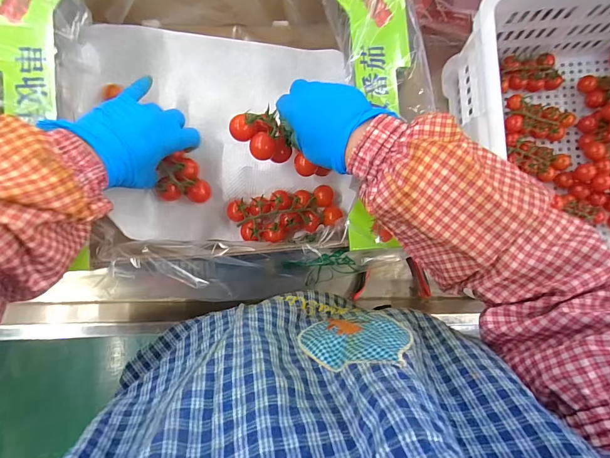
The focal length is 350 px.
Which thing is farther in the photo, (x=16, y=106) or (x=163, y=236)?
(x=163, y=236)

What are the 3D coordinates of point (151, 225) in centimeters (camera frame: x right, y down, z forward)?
(-17.2, -0.4, 39.2)

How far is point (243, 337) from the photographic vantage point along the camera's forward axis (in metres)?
0.240

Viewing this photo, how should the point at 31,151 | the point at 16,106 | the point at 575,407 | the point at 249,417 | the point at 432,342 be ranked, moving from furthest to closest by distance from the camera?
1. the point at 16,106
2. the point at 432,342
3. the point at 31,151
4. the point at 575,407
5. the point at 249,417

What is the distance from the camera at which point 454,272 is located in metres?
0.270

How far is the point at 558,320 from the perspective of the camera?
0.734 feet

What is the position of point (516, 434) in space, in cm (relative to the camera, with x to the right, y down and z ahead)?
(10.8, 10.5, 17.8)

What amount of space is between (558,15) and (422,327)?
1.587 ft

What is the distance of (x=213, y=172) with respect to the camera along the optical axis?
41.0cm

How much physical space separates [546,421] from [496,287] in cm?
9.9

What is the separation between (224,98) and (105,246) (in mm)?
216

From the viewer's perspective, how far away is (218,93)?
421mm

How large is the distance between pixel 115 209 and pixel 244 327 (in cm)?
22.3

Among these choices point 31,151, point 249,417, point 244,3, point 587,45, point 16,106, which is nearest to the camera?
point 249,417

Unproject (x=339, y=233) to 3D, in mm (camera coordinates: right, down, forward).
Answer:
(34, 5, 343)

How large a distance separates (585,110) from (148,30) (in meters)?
0.664

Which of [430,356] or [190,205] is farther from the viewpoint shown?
[190,205]

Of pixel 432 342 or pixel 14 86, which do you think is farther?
pixel 14 86

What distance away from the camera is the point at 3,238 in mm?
222

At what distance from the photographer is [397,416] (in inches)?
6.00

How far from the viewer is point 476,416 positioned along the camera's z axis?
19.6 centimetres

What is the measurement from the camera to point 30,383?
1216 millimetres

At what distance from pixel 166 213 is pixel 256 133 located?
0.143 metres
